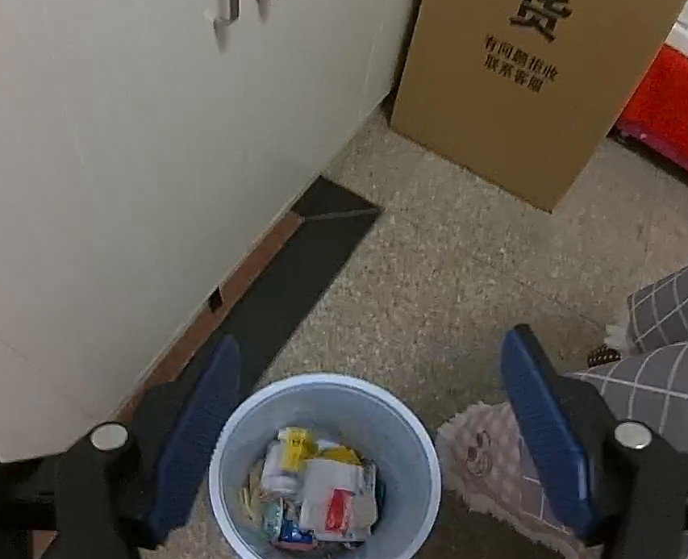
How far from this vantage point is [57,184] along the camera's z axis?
14.06 inches

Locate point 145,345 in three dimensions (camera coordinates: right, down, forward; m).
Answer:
(-0.280, 0.100, 0.664)

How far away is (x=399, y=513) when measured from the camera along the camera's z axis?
0.58 metres

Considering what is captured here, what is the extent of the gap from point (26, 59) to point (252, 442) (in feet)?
1.63

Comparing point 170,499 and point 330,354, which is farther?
point 330,354

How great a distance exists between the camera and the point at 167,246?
0.58 meters

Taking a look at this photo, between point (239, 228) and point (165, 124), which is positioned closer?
point (165, 124)

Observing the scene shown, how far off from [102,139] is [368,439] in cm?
48.5

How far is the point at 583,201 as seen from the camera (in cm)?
108.4

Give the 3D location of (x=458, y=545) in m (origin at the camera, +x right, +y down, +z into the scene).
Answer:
(0.175, 0.433, 0.702)

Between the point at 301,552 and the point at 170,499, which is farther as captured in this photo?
the point at 301,552

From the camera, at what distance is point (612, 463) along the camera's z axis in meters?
0.07

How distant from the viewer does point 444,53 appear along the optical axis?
89.0 cm

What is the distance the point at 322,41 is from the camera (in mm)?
633

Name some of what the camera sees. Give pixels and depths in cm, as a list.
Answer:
- cabinet (82, 124): 34.7 cm
- trash (320, 495): 63.8 cm

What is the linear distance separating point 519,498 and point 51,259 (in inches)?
19.52

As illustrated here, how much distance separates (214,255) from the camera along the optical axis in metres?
0.72

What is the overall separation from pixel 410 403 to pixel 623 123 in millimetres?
938
